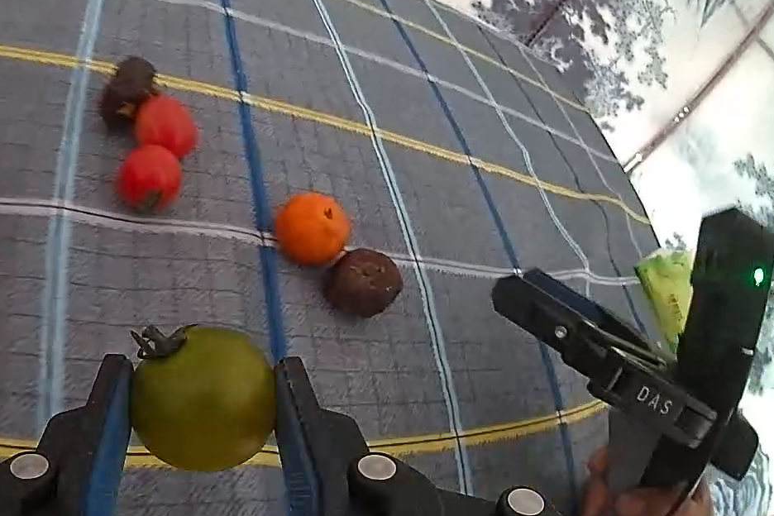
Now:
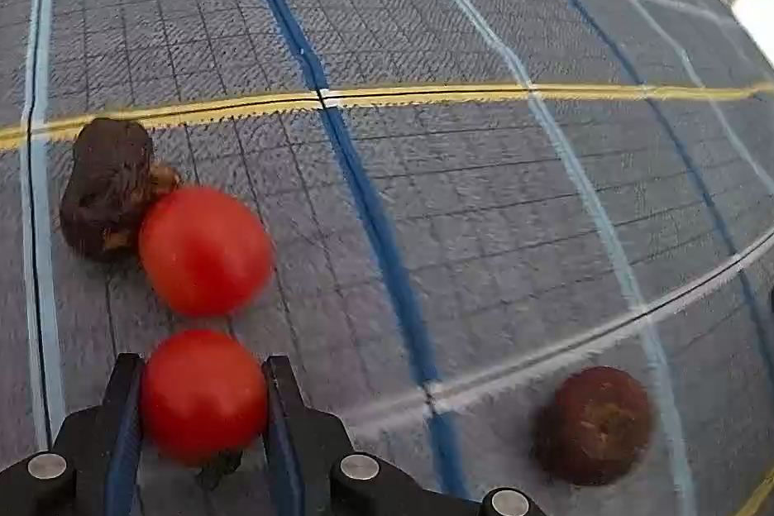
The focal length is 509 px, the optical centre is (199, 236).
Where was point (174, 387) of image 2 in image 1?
[139, 165]
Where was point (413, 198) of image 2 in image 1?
[276, 152]
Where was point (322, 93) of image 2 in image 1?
[242, 94]
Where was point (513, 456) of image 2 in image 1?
[309, 285]
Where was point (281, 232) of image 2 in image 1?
[202, 145]
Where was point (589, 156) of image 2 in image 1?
[403, 174]
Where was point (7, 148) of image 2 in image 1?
[66, 64]
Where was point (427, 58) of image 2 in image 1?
[311, 96]
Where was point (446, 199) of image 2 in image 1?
[296, 159]
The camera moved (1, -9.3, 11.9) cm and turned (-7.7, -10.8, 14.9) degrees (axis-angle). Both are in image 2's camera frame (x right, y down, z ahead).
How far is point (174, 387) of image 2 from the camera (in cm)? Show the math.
In image 1: (139, 165)
Lens distortion: small
With the camera's turn undone = (139, 165) rotated by (7.7, 10.8, -14.9) degrees = (208, 101)
Parallax in y = 101 − 387 = -286 px
Pixels from centre = 101 − 236 = -135 px
Depth = (focal length × move down − pixels from centre × move ahead) / parallax = (509 × (-9.3) − (-135) × 11.9) / (-286) = (-4733.7 − (-1606.5)) / (-286) = -3127.2 / (-286) = 10.9 cm
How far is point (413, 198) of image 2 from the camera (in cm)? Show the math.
In image 1: (276, 152)
Lens distortion: too large to triangulate
Estimated depth ≈ 15.7 cm
